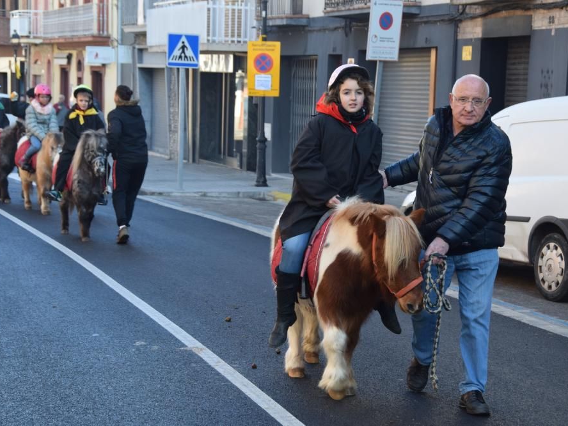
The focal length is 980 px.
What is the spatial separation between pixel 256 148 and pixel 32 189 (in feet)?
32.6

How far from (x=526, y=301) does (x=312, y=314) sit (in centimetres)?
401

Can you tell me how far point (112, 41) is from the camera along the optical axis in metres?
38.0

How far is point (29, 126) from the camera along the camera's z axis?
15.7m

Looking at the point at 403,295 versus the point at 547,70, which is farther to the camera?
the point at 547,70

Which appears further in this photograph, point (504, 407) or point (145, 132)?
point (145, 132)

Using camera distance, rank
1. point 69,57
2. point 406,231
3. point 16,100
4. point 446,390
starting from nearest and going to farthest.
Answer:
point 406,231, point 446,390, point 16,100, point 69,57

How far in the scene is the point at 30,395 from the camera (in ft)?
19.3

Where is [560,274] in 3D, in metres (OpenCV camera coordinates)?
(2.75, 0.61, 9.75)

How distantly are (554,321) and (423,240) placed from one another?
3450mm

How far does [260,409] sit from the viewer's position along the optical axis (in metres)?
5.75

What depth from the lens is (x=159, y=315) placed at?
8.30m

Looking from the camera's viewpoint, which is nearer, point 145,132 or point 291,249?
point 291,249

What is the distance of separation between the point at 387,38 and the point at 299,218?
8.77 m

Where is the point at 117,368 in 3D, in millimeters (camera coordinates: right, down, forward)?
(-1119, 1046, 6546)

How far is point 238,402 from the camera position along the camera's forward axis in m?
5.87

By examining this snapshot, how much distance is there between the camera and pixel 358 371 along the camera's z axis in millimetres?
6654

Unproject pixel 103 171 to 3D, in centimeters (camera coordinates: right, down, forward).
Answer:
(-231, -54, 1248)

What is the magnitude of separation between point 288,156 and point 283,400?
20355mm

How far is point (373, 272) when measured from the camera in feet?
18.3

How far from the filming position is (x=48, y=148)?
15.0 metres

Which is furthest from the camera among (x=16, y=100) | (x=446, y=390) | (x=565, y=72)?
(x=16, y=100)

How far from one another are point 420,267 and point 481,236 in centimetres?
44
